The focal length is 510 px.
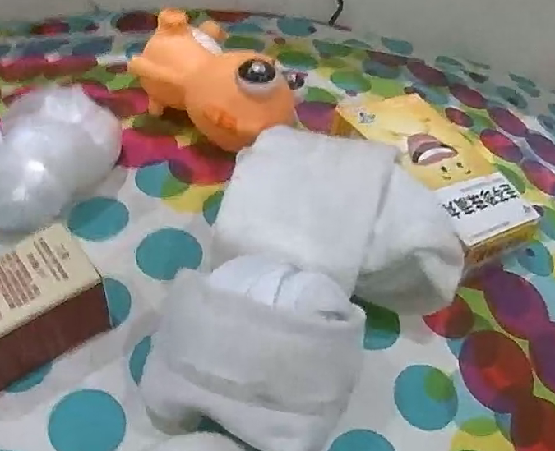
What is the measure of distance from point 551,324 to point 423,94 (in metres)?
0.162

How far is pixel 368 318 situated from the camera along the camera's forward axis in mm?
181

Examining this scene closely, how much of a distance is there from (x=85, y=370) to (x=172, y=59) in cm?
13.6

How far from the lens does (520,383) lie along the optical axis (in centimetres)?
17.3

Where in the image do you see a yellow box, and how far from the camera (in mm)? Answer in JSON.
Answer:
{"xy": [456, 181], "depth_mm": 196}

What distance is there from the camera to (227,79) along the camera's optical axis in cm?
19.8

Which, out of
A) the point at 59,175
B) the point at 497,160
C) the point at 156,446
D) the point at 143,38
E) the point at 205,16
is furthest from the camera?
the point at 205,16

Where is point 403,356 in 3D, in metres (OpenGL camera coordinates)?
(0.045, -0.044, -0.173)

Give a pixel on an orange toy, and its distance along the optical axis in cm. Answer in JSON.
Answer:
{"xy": [218, 82], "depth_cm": 19.9}

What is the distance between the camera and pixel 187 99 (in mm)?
209

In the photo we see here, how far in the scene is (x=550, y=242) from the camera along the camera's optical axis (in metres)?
0.232

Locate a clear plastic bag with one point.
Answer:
(29, 160)

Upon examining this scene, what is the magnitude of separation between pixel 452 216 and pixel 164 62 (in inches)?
5.25

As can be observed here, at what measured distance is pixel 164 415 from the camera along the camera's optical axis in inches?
5.12

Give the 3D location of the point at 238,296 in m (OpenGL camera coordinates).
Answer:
(-0.010, -0.018, -0.123)

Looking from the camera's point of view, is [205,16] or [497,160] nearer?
[497,160]

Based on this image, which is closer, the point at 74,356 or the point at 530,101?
the point at 74,356

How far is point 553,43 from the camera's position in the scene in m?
0.341

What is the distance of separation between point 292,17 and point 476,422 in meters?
0.287

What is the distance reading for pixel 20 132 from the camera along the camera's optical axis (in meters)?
0.171
